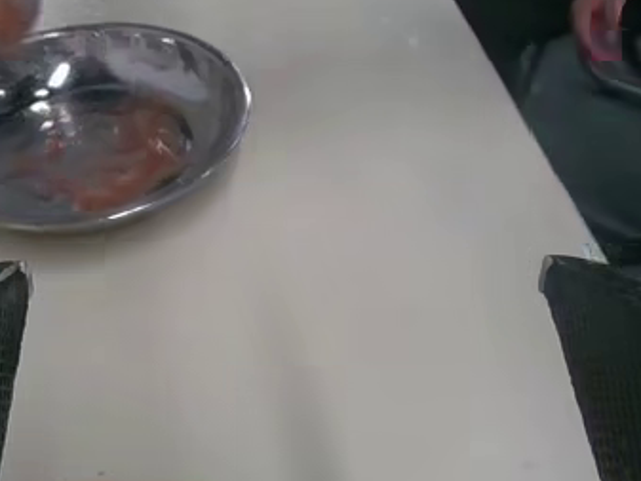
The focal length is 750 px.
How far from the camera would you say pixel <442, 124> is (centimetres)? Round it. 33
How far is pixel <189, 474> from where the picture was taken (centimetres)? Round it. 21
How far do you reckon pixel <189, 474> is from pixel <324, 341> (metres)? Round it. 0.06
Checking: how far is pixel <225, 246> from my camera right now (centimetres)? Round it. 27
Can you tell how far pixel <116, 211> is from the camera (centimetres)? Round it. 25
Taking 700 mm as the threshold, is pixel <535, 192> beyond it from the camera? No
